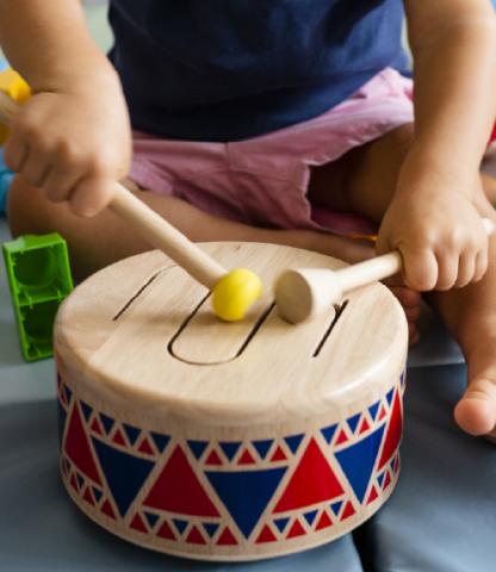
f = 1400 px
Can you tell if the wooden drum is more than 36 inches away from the camera? Format: JSON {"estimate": false}
Determine the additional camera distance of point (428, 317) over point (314, 459). Report lengths in inches. Format: JSON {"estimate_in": 8.5}
Tell me the distance from the camera to point (110, 416). Report lengths in inches. Format: JSON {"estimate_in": 23.4}
If you measured straight from the wooden drum at (227, 410) to point (110, 416) with a ruler, what would you get? Report lengths in inches. Format: JSON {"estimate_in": 2.1}
At what distance from the camera does point (248, 303) appear? Report lengths in inches. Format: JSON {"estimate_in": 25.0}
